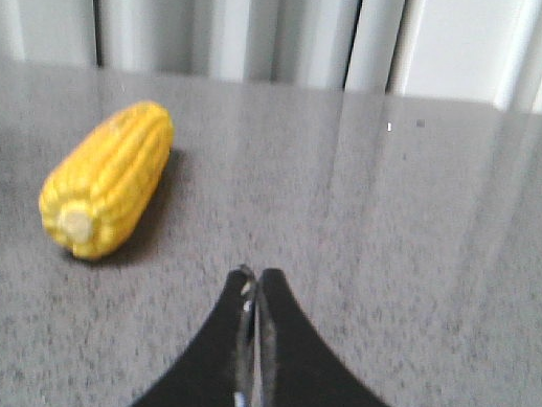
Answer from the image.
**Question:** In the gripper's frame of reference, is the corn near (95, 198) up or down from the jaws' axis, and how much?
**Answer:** You'd move 3.1 centimetres down.

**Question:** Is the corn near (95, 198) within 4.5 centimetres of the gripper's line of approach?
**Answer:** No.

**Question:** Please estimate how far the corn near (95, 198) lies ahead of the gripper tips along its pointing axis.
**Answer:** I'd say 13.2 centimetres.

